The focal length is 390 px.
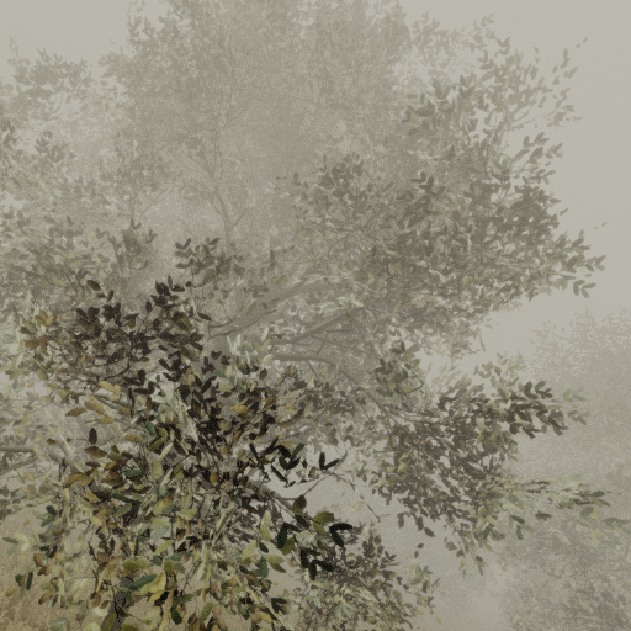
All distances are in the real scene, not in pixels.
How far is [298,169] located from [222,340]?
4.88 meters

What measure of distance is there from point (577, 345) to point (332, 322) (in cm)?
1306

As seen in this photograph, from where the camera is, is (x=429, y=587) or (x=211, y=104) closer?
(x=429, y=587)

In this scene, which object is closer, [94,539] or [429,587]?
[429,587]

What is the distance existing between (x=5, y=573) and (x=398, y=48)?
43.9 feet

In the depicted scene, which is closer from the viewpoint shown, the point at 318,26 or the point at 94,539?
the point at 318,26

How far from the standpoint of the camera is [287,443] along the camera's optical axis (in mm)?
4269

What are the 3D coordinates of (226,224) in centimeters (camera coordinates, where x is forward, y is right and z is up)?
(956, -221, 219)

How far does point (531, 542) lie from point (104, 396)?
1943cm

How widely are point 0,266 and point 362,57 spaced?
8997 mm

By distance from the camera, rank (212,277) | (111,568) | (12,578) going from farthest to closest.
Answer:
(12,578) > (212,277) > (111,568)

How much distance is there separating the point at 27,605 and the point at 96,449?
5.99 meters

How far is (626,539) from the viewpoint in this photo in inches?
581

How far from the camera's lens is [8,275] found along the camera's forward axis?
6.77 metres

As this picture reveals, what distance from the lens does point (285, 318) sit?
10517 millimetres

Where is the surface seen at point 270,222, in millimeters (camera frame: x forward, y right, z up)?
(10176, -1191, 2378)

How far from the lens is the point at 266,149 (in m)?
10.6

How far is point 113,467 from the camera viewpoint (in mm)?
3530

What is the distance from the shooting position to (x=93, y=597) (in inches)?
157

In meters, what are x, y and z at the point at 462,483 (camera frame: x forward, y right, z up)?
(6.87, 2.51, -2.90)

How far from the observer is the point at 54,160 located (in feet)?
25.6

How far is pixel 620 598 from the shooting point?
36.5 ft

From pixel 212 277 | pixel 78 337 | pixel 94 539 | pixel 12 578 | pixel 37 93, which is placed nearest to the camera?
pixel 78 337
